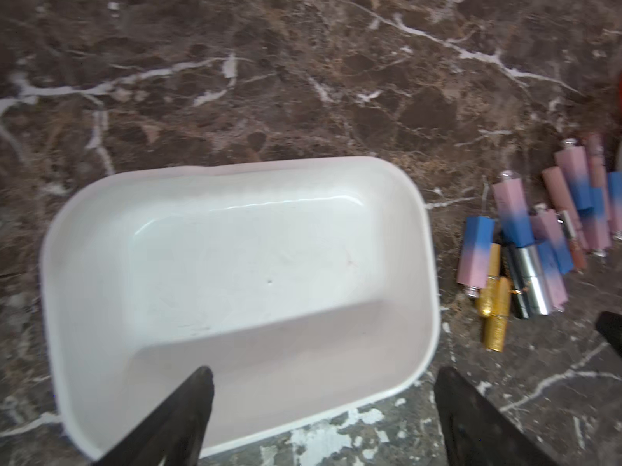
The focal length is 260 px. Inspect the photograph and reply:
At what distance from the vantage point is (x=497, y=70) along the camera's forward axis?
29.6 centimetres

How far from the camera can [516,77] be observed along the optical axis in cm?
30.1

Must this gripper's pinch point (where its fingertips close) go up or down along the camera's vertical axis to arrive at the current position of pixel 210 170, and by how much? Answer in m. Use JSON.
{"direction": "up", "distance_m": 0.086}

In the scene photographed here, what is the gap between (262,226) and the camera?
0.23 meters

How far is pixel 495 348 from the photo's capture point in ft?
0.88

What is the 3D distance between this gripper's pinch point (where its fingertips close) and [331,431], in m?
0.20

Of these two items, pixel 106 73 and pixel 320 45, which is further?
pixel 320 45

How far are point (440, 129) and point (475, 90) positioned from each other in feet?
0.22

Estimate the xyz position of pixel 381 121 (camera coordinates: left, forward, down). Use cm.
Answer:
(-7.3, 26.5, -10.8)

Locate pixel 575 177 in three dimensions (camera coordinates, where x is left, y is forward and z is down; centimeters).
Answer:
(-31.4, 29.2, -6.2)

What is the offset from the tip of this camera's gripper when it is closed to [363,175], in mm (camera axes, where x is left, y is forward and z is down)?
(-36, 110, -92)

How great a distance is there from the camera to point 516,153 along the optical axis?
0.30 metres

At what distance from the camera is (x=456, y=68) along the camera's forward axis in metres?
0.28

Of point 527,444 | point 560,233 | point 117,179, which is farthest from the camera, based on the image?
point 560,233

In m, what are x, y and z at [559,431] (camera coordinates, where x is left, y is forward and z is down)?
(-0.298, 0.297, 0.223)

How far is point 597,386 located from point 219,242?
480 mm

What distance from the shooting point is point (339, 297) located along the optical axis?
248mm

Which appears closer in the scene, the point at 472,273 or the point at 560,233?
the point at 472,273

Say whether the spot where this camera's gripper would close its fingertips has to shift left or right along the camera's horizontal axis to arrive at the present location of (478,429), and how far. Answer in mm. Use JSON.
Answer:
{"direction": "right", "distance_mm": 43}

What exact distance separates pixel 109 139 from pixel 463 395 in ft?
0.91

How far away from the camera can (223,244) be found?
228 millimetres

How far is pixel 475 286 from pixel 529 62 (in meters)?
0.27

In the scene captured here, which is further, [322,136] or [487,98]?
[487,98]

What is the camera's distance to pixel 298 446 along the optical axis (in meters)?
0.24

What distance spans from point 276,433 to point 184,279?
128 mm

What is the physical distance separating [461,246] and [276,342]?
215 mm

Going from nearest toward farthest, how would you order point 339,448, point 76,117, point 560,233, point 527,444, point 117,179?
point 527,444 → point 117,179 → point 76,117 → point 339,448 → point 560,233
